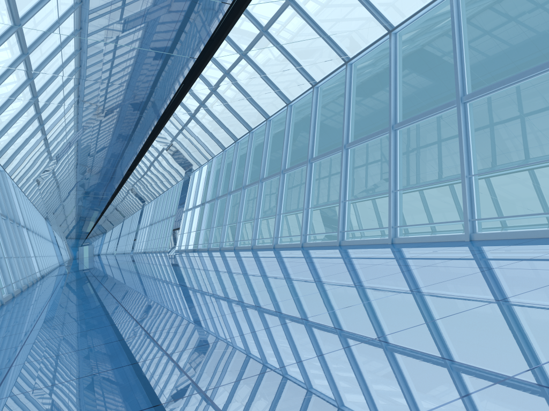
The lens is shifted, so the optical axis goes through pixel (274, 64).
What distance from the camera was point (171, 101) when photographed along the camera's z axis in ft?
34.3

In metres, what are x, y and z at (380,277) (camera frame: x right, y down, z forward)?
(1.13, 2.26, 4.80)

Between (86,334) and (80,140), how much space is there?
1013 centimetres

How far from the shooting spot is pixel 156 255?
25.8 m

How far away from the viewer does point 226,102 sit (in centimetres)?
1189

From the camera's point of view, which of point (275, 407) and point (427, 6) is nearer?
point (275, 407)

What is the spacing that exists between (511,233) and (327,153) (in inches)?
240

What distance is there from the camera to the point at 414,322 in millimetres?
2812

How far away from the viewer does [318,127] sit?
40.5 metres

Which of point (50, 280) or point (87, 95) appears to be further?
point (50, 280)

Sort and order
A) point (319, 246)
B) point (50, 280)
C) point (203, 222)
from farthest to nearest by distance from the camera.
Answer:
1. point (203, 222)
2. point (50, 280)
3. point (319, 246)

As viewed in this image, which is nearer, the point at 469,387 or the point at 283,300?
the point at 469,387

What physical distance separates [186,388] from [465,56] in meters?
56.5

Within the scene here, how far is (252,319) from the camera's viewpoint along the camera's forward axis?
371 centimetres

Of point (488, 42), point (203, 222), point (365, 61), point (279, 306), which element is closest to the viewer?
point (279, 306)

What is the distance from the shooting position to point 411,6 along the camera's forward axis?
912cm

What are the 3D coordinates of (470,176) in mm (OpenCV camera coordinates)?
(3140, 1799, 7275)

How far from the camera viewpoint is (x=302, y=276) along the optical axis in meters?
5.96

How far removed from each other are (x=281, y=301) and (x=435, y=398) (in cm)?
286

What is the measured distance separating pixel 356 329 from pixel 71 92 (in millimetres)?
8356

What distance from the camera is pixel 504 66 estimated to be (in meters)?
54.3

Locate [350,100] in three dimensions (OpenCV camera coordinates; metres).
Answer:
(1.98, 0.94, 11.88)

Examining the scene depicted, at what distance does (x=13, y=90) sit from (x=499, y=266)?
9421 mm
